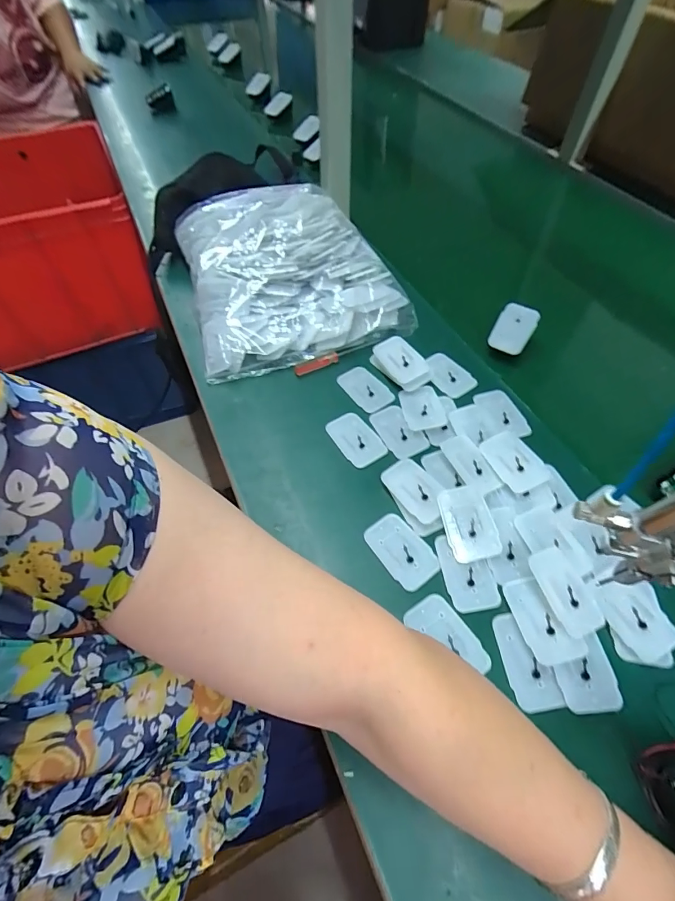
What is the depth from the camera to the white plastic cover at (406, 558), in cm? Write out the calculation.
Opposite edges: (376, 521), (426, 582)
Physical span across the view ≈ 7.5 cm
Span in pixels = √((426 - 376)² + (582 - 521)²) = 79 px
Focal length ≈ 400 px
Depth = focal length × physical span / span in pixels = 400 × 7.5 / 79 = 38.0 cm
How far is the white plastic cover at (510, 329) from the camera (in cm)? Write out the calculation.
Opposite edges: (525, 306), (502, 353)
Physical span across the view ≈ 6.8 cm
Span in pixels = √((525 - 502)² + (353 - 306)²) = 52 px
Depth = focal length × physical span / span in pixels = 400 × 6.8 / 52 = 52.3 cm
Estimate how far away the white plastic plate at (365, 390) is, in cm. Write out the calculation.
Opposite edges: (347, 371), (384, 407)
Physical span across the view ≈ 6.4 cm
Span in pixels = √((384 - 347)² + (407 - 371)²) = 52 px
Depth = focal length × physical span / span in pixels = 400 × 6.4 / 52 = 49.2 cm
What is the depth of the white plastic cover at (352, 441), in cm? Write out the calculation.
Opposite edges: (340, 416), (374, 463)
Physical span across the view ≈ 6.5 cm
Span in pixels = √((374 - 340)² + (463 - 416)²) = 58 px
Depth = focal length × physical span / span in pixels = 400 × 6.5 / 58 = 44.8 cm
